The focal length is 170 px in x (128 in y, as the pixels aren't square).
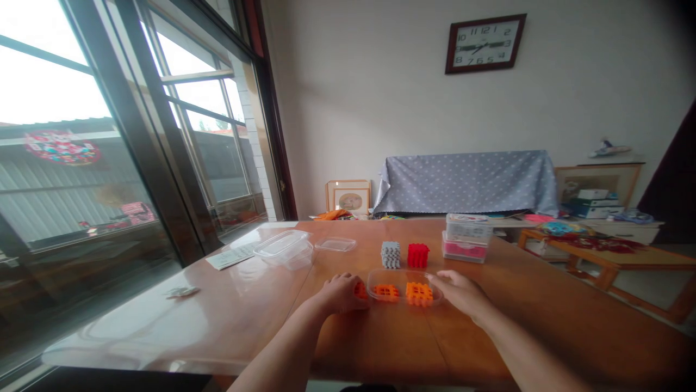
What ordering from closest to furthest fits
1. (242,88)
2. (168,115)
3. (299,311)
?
1. (299,311)
2. (168,115)
3. (242,88)

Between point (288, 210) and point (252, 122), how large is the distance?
110.3cm

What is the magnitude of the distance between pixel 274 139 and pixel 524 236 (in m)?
2.388

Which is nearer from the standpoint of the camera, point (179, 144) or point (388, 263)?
point (388, 263)

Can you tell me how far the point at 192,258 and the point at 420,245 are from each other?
107.4 centimetres

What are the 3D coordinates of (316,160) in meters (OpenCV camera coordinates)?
(-0.362, -0.578, 1.863)

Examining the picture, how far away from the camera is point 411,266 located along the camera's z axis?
1.817ft

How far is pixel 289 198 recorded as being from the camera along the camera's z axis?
1.756 metres

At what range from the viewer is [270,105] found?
1.422 metres

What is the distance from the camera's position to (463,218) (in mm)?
558

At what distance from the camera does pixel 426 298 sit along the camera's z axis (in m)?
0.386

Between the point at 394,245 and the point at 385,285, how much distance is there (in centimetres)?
15.1

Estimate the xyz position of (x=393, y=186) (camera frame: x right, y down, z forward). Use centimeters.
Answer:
(41.0, -17.9, 161.5)

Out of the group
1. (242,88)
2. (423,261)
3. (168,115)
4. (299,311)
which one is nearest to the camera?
(299,311)

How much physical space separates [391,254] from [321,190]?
1537mm

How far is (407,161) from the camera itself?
1517 millimetres

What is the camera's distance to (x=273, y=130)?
1.486 meters

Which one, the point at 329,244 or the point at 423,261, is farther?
the point at 329,244

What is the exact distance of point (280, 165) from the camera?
1.607m

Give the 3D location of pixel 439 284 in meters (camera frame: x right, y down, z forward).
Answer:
(0.192, 0.237, 0.372)

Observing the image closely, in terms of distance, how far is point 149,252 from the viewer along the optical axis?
0.902 meters

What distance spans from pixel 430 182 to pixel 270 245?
4.871 feet
